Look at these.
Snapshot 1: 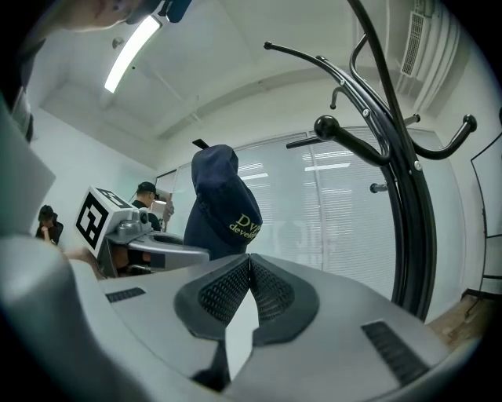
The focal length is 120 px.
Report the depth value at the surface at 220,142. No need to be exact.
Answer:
Approximately 1.7 meters.
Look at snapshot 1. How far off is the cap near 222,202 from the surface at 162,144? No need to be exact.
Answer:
Estimated: 3.4 meters.
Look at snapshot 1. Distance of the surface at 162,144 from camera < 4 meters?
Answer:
yes
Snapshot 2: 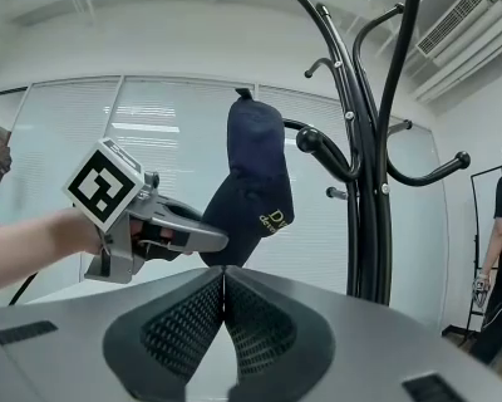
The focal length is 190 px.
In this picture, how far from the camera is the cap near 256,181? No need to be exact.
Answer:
0.2 meters, roughly.
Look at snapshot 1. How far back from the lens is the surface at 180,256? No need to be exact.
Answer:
It's 0.1 meters away.
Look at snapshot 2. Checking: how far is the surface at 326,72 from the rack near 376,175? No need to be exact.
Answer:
roughly 1.8 meters
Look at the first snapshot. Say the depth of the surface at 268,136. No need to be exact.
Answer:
About 1.4 meters.
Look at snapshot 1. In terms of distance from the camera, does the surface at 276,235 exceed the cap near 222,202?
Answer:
yes
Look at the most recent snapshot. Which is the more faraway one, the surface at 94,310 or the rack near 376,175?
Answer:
The rack near 376,175 is the farther one.
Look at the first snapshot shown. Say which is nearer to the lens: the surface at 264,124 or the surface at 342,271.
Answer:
It's the surface at 342,271.
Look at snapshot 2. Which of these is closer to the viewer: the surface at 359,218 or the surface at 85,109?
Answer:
The nearer one is the surface at 359,218.
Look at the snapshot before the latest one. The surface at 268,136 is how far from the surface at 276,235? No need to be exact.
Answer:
Just about 1.2 meters.
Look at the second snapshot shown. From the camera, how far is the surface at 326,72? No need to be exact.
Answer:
Roughly 1.5 meters.
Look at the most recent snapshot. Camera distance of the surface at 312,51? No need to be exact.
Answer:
It's about 1.5 meters away.
